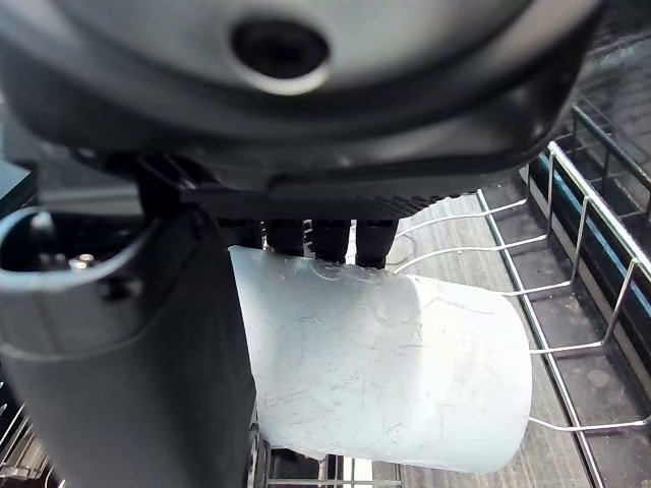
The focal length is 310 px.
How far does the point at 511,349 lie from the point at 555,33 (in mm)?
96

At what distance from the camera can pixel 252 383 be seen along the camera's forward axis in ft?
0.265

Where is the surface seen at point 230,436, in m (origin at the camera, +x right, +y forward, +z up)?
(-0.021, 0.069, -0.040)

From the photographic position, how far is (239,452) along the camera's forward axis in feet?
0.243

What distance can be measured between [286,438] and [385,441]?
32mm

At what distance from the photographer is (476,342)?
107 mm

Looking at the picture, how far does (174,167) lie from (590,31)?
0.066 metres

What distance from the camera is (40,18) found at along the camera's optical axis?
36mm

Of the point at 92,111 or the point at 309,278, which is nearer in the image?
the point at 92,111

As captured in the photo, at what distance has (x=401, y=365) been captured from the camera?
0.102 m

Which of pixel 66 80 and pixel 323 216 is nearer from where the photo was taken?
pixel 66 80

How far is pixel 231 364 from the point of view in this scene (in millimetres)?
68

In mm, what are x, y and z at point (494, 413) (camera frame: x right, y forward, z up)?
(56, 101, -52)

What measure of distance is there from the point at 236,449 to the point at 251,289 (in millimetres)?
47

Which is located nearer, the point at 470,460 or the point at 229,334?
the point at 229,334

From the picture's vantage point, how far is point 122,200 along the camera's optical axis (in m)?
0.046

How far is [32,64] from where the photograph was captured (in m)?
0.038

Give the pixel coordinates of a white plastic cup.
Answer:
[396,377]
